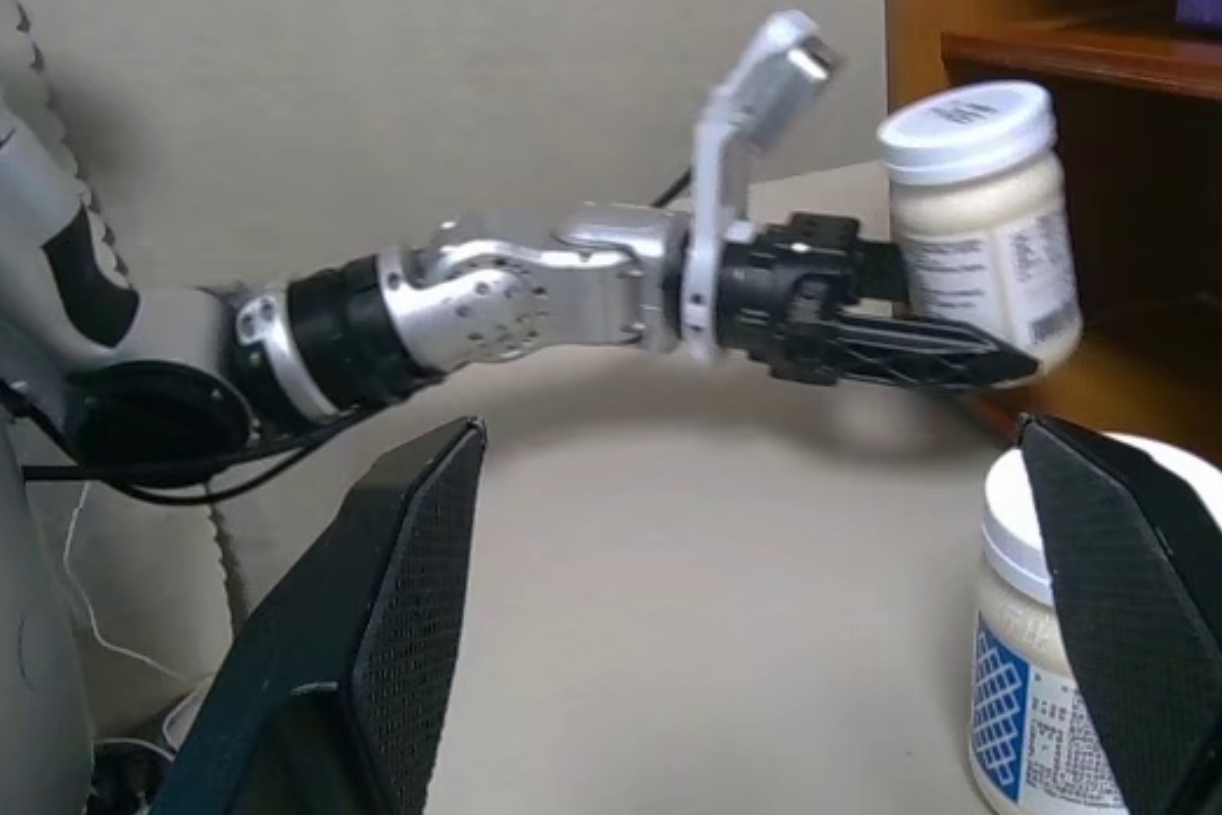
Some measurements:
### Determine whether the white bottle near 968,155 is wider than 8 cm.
Nope.

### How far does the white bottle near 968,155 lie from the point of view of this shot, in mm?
That's 291 mm.

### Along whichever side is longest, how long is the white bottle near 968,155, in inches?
Probably 3.4 in.

